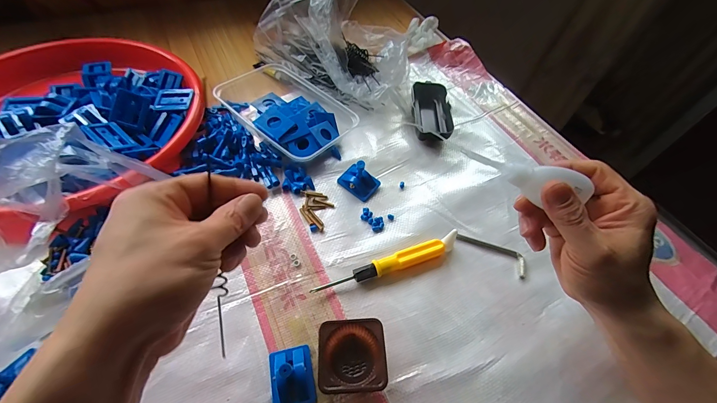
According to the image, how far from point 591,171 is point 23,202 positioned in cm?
49.0

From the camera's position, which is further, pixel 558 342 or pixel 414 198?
pixel 414 198

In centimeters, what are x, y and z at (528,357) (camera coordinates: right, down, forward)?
(15.4, 14.1, 29.0)

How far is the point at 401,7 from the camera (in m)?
0.697

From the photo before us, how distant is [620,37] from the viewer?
126.3cm

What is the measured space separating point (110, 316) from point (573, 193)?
28.8 centimetres

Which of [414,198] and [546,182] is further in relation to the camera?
[414,198]

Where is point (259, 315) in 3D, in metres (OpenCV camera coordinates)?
(-0.092, 0.106, 0.296)

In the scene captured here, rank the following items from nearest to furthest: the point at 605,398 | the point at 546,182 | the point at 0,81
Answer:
the point at 546,182 → the point at 605,398 → the point at 0,81

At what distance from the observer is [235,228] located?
20.5 cm

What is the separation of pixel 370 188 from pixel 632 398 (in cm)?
30.7

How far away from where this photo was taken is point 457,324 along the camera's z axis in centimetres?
30.5

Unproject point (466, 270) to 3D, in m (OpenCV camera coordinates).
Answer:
(0.114, 0.073, 0.337)

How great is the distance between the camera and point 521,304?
0.322 metres

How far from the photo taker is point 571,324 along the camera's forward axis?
0.306 meters

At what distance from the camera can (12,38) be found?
52.8 cm

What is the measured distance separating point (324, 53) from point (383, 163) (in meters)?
0.182

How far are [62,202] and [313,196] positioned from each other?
8.83 inches

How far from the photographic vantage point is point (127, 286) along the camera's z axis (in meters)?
0.151

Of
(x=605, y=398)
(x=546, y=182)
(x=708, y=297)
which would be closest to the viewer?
(x=546, y=182)

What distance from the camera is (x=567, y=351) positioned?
293mm

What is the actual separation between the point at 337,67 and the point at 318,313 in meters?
0.322

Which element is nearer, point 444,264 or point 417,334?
point 417,334
